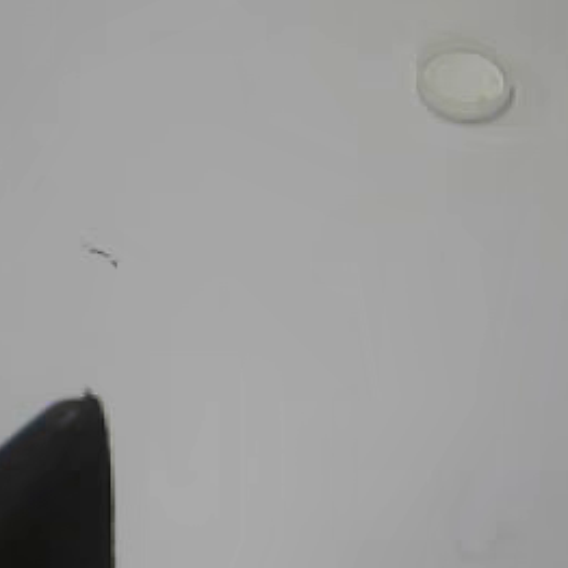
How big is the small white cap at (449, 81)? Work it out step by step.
Actual size ≈ 3.8 cm
Edge pixels: (417, 81), (508, 81)
Size in pixels = 508 − 417 = 91 px
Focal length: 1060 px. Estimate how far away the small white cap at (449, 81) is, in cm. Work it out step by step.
Distance from the camera = focal length × actual size ÷ size in pixels = 1060 × 3.8 ÷ 91 = 44.3 cm
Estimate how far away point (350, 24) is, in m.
0.457
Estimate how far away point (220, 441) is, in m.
0.341
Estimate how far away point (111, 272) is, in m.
0.375
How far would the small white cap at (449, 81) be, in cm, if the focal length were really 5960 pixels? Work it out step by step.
Distance from the camera = focal length × actual size ÷ size in pixels = 5960 × 3.8 ÷ 91 = 248.9 cm
